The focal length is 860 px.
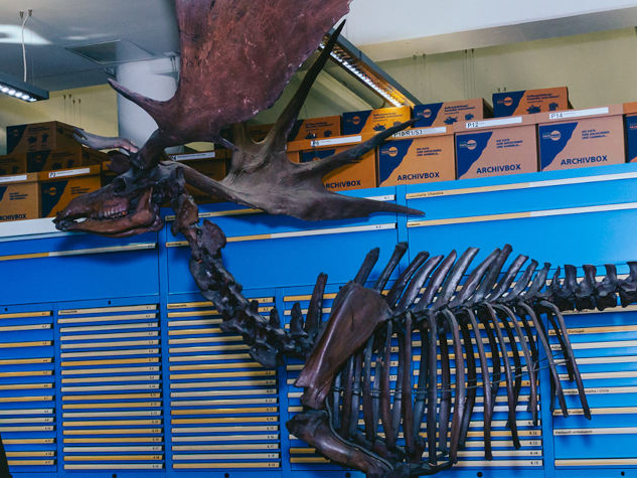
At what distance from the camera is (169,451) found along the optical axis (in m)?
5.11

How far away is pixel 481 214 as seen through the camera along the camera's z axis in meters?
4.64

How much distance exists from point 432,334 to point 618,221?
1.45 meters

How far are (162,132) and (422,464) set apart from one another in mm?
1818

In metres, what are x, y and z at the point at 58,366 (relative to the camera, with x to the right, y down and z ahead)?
(-1.61, 0.80, 5.45)

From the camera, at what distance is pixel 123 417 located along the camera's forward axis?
524cm

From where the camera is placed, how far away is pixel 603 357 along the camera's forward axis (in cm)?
433

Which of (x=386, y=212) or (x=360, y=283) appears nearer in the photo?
(x=360, y=283)

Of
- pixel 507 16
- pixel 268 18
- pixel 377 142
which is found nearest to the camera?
pixel 268 18

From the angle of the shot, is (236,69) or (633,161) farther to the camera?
(633,161)

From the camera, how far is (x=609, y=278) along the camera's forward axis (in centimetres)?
351

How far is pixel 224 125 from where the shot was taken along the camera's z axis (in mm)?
3796

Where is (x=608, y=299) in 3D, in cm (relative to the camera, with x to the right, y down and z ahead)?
(122, 25, 352)

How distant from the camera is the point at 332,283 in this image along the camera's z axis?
4.86m

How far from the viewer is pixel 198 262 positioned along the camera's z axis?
12.7ft

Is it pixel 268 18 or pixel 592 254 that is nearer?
pixel 268 18

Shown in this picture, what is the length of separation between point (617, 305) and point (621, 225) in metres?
0.80

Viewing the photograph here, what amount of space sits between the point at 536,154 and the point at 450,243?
682 mm

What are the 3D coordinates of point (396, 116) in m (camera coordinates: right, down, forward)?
(0.47, -0.71, 5.08)

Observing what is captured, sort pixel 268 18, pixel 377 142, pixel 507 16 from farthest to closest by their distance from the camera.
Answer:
1. pixel 507 16
2. pixel 377 142
3. pixel 268 18

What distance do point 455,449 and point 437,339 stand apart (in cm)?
69

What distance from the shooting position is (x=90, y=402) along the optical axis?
533cm

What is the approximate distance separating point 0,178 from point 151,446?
6.96 feet
